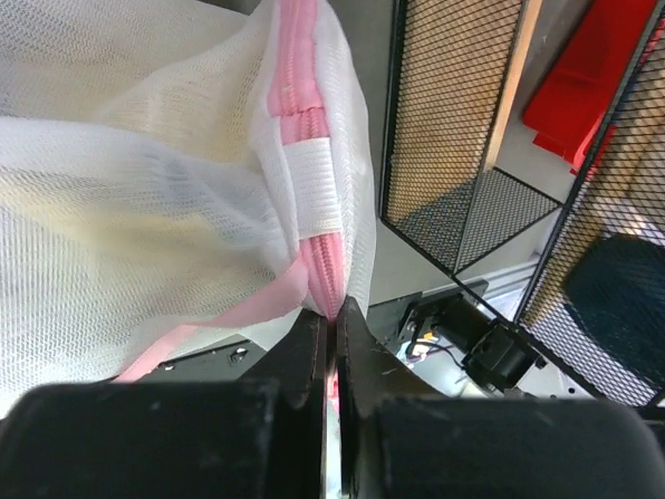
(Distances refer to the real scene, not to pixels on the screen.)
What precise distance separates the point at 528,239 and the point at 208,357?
55.5 centimetres

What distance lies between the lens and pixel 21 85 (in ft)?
0.582

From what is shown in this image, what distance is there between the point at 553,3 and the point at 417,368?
1.759 ft

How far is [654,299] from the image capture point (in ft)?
0.841

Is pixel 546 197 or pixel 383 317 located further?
pixel 383 317

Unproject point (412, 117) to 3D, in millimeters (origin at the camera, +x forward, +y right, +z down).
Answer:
(326, 60, -98)

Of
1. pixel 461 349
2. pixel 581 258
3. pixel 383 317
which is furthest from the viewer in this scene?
pixel 461 349

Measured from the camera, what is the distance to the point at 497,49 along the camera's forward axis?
23.9cm

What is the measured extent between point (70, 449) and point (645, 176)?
0.963 feet

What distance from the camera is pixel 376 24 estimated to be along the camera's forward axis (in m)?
0.287

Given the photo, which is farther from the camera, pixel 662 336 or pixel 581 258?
pixel 581 258

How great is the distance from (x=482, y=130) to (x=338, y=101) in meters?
0.170

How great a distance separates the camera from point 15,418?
0.109ft

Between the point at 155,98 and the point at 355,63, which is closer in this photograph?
the point at 155,98

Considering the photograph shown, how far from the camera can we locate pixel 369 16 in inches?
11.06

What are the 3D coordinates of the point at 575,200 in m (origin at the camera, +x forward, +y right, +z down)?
(0.244, 0.136, -0.028)

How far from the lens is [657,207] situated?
0.804 ft

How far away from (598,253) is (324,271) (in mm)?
235

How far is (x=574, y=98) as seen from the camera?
429mm

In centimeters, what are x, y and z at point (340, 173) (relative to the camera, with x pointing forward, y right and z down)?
(13.2, 0.2, -2.3)

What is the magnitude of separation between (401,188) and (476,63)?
136mm

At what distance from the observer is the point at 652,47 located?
0.603 feet

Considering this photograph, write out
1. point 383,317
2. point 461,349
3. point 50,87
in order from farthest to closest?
point 461,349
point 383,317
point 50,87
